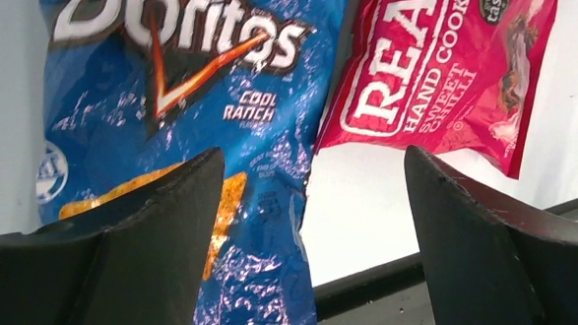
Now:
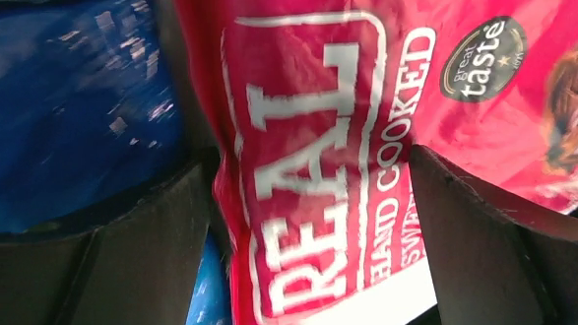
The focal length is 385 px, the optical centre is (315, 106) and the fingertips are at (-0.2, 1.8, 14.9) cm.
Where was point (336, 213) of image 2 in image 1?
[413, 55]
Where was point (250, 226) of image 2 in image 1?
[369, 43]
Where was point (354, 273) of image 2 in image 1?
[402, 110]
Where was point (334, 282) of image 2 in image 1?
[392, 108]
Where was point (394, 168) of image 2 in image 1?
[449, 51]
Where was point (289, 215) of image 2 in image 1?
[394, 40]
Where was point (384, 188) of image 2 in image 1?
[439, 60]
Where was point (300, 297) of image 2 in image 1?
[372, 110]
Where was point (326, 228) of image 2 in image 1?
[405, 62]
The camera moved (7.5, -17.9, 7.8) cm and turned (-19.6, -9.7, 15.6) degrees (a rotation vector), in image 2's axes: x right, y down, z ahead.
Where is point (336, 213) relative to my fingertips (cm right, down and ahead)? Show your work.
Match in image 1: (413, 55)
Lens distortion: small
Corrected for the turn = (413, 55) rotated by (19.6, 9.7, -15.6) degrees = (463, -139)
Shift in y = -139 - 213 = -352 px
Pixels from centre = -139 - 106 = -245 px
Depth = (focal length * move down - pixels from centre * move ahead) / shift = (385 * (-17.9) - (-245) * 7.8) / (-352) = (-6891.5 - (-1911)) / (-352) = -4980.5 / (-352) = 14.1 cm
Right of the camera = (x - centre x) * depth / focal length = (336 - 315) * 14.1 / 385 = 0.8 cm
Down from the camera = (y - centre y) * depth / focal length = (213 - 106) * 14.1 / 385 = 3.9 cm
From the fingertips = (right, down, depth) - fingertips = (0.8, 3.9, 14.1) - (-0.2, 1.8, 14.9) = (1.0, 2.1, -0.8) cm
Between the fingers? yes
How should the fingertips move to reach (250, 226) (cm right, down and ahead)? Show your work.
Match in image 1: (369, 43)
Lens distortion: small
Corrected for the turn = (369, 43) rotated by (19.6, 9.7, -15.6) degrees = (407, -136)
Shift in y = -136 - 226 = -362 px
Pixels from centre = -136 - 106 = -242 px
Depth = (focal length * move down - pixels from centre * move ahead) / shift = (385 * (-17.9) - (-242) * 7.8) / (-362) = (-6891.5 - (-1887.6)) / (-362) = -5003.9 / (-362) = 13.8 cm
Right of the camera = (x - centre x) * depth / focal length = (250 - 315) * 13.8 / 385 = -2.3 cm
Down from the camera = (y - centre y) * depth / focal length = (226 - 106) * 13.8 / 385 = 4.3 cm
From the fingertips = (right, down, depth) - fingertips = (-2.3, 4.3, 13.8) - (-0.2, 1.8, 14.9) = (-2.1, 2.5, -1.1) cm
Between the fingers? maybe
